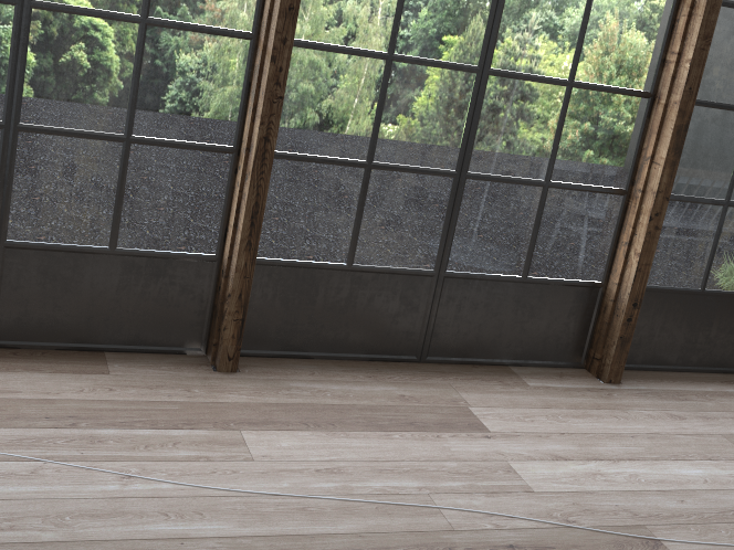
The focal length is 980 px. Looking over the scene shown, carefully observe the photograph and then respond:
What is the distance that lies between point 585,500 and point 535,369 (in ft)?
3.63

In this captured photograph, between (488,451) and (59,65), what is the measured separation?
204 centimetres

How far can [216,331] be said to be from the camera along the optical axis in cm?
379

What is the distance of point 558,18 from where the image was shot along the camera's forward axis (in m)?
3.91

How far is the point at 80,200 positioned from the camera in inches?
138

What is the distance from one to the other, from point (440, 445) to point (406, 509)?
492 millimetres

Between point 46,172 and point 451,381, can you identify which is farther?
point 451,381

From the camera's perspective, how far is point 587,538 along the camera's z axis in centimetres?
317

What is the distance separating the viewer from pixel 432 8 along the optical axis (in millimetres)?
3707

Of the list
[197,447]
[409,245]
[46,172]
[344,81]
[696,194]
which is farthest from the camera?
[696,194]

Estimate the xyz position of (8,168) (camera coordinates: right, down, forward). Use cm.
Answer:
(-126, -37, 336)

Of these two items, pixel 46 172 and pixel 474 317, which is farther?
pixel 474 317

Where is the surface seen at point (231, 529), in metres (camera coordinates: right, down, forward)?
(-0.38, 0.71, 2.81)

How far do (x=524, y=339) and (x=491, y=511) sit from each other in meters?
1.33

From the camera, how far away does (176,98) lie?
3485 mm

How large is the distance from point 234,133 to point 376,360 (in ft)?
3.87

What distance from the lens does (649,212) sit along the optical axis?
4227 mm

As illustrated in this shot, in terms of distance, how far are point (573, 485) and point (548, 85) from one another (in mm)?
1584

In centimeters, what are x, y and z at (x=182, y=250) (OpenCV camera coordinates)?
(-70, -9, 370)

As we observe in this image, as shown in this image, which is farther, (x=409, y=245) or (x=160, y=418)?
(x=409, y=245)

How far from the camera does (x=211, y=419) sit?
3402 millimetres

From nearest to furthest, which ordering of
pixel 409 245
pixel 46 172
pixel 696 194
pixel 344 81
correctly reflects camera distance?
pixel 46 172, pixel 344 81, pixel 409 245, pixel 696 194

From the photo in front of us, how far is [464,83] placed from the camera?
3867 mm
